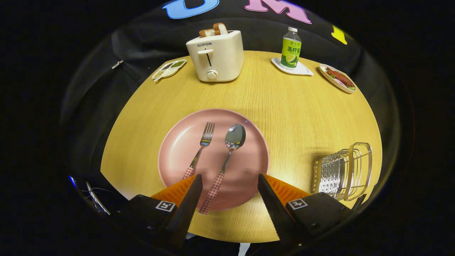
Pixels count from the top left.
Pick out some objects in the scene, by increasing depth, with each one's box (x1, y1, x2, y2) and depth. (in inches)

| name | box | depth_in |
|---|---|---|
| pink plate | [158, 109, 269, 210] | 8.5 |
| silver spoon | [199, 124, 246, 215] | 8.5 |
| silver fork | [182, 122, 215, 179] | 8.8 |
| white toaster | [186, 31, 244, 81] | 8.8 |
| white divided dish | [272, 58, 314, 76] | 12.2 |
| white divided dish | [152, 59, 187, 81] | 15.4 |

